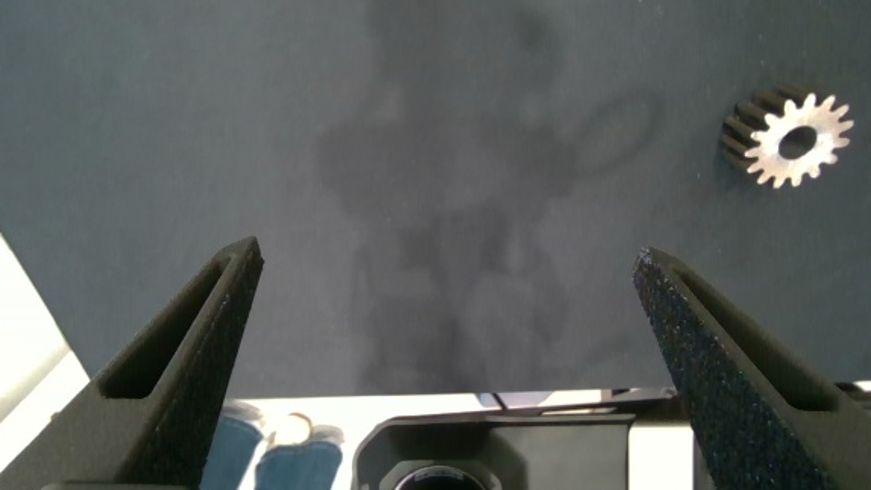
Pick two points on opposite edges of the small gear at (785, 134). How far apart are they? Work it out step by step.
Physical size: about 4.3 cm
Opposite edges: (774, 186), (796, 89)
Size in the image = sqrt((796 - 774)^2 + (186 - 89)^2) = 99 px
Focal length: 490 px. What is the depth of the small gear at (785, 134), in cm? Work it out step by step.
Depth = focal length * physical size / size in the image = 490 * 4.3 / 99 = 21.3 cm
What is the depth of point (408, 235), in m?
0.283
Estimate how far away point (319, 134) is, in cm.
25.4
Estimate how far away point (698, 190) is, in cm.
25.7
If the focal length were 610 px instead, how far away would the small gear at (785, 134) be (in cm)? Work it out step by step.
Depth = focal length * physical size / size in the image = 610 * 4.3 / 99 = 26.5 cm
